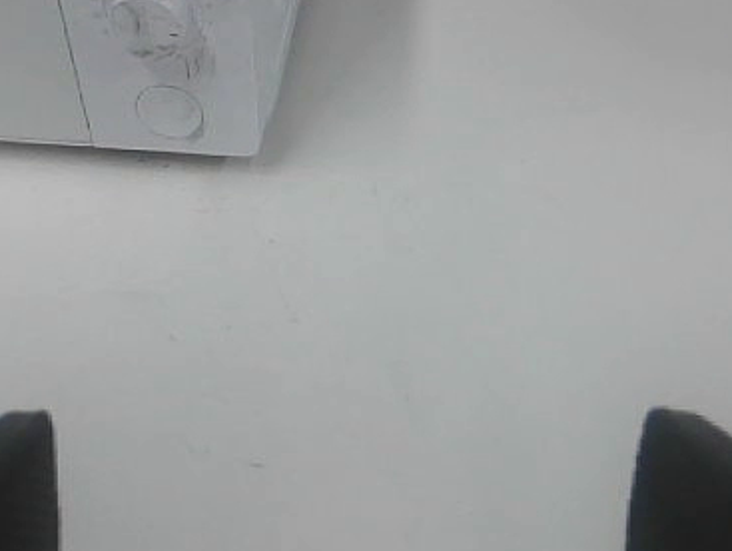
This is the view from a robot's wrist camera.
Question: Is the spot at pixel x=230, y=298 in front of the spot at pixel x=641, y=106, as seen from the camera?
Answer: yep

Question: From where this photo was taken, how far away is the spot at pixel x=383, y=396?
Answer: 45.8 centimetres

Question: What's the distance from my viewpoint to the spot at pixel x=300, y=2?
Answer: 67.3 centimetres

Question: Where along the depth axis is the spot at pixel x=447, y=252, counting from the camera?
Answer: 51.9 centimetres

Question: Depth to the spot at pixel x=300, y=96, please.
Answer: 60.4 centimetres

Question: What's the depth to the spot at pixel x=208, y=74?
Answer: 50.1 centimetres

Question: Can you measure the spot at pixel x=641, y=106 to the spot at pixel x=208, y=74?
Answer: 26.8 centimetres

